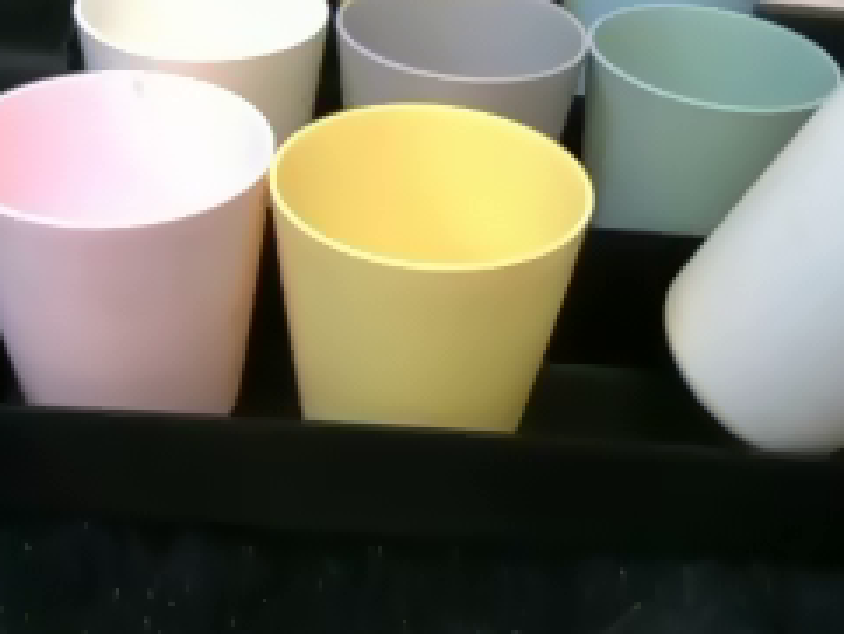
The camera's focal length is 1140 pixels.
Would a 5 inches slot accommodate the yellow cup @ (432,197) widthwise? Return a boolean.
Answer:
true
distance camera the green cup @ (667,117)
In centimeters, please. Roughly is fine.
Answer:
32 centimeters
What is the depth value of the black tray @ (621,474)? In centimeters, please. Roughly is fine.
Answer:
27 centimeters
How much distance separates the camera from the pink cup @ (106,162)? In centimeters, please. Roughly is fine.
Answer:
30 centimeters
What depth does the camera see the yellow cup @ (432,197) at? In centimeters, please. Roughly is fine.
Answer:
30 centimeters
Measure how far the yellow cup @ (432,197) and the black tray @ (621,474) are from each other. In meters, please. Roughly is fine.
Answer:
0.09 meters
